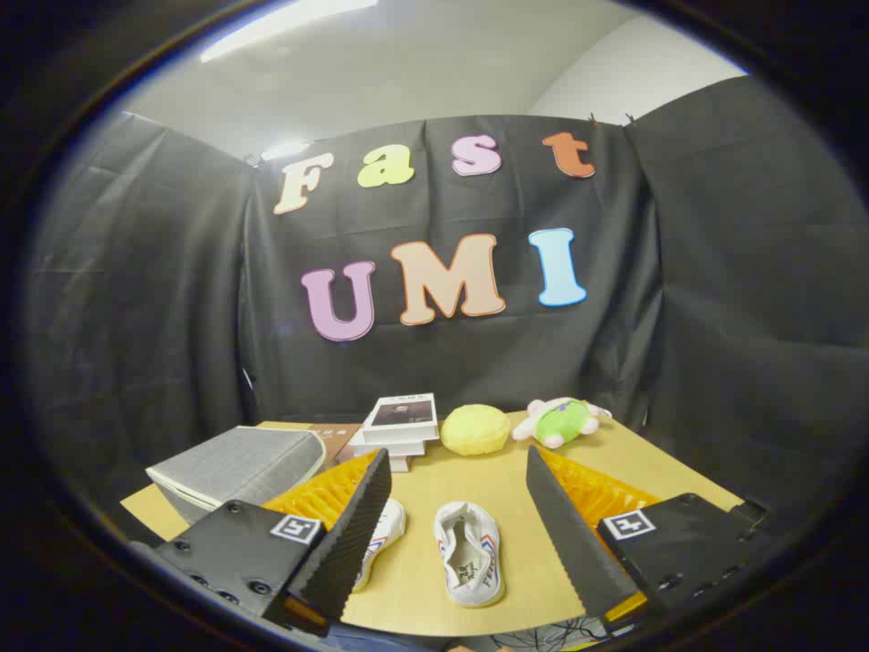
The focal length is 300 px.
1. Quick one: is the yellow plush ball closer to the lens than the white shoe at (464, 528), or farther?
farther
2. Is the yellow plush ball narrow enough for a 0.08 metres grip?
no
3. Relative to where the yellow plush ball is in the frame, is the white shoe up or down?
down
